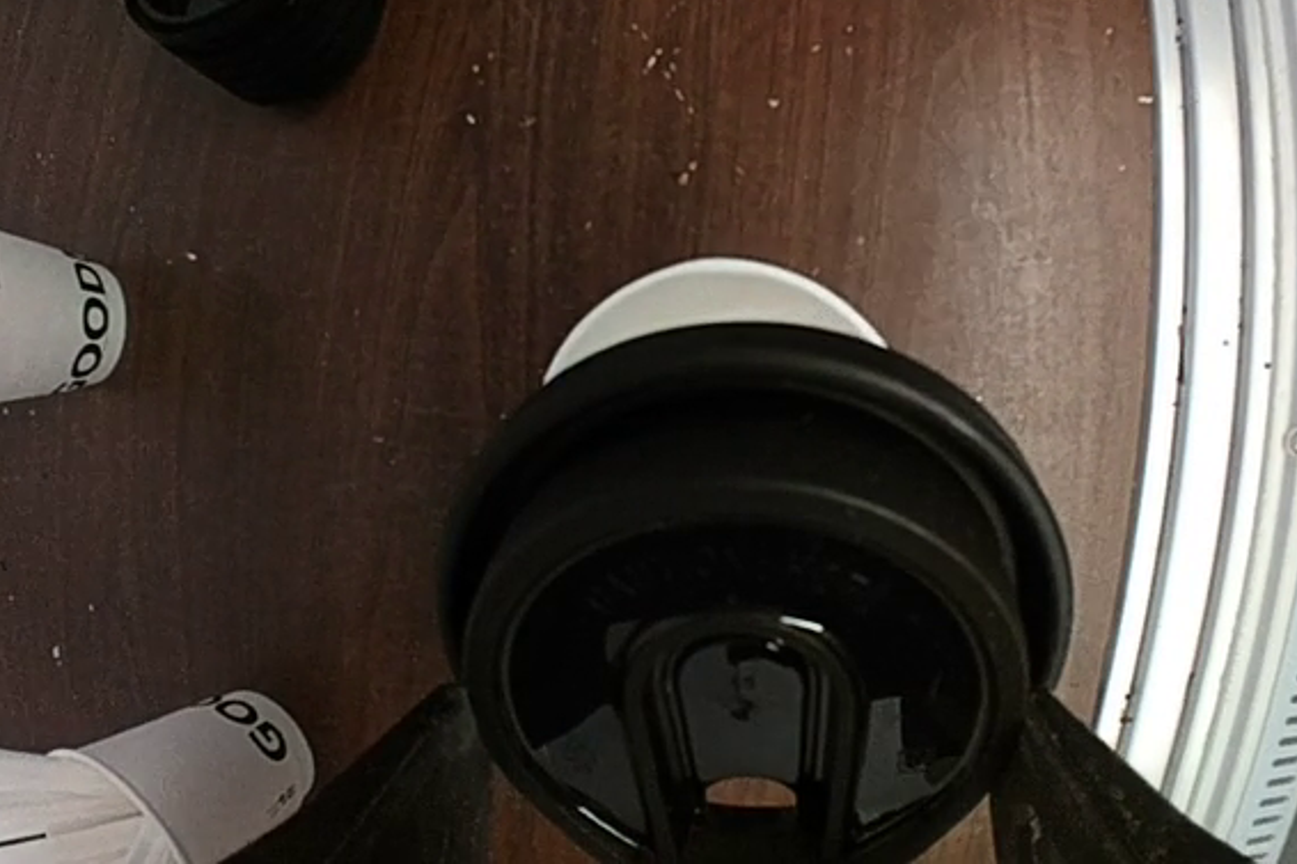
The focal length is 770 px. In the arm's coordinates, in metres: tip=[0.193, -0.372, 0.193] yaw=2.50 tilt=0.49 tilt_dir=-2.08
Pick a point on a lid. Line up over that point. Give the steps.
Lid: at (759, 567)
Spot straight below the gripper: (741, 735)
Offset right in the image ≈ 0.002 m
Offset up in the image ≈ 0.027 m
Image right, in the arm's axes = (cos(yaw), sin(yaw)) = (cos(2.50), sin(2.50)) = (-0.801, 0.598)
Image up, in the arm's axes = (-sin(yaw), cos(yaw)) = (-0.598, -0.801)
Move = offset right * image right + offset up * image up = 0.002 * (-0.801, 0.598) + 0.027 * (-0.598, -0.801) = (-0.018, -0.020) m
New position = tip + move = (0.193, -0.372) + (-0.018, -0.020) = (0.175, -0.392) m
Distance to move = sqrt((-0.018)^2 + (-0.020)^2) = 0.027 m
Lined up before moving (within 0.02 m)? 0.027 >= 0.02, so no
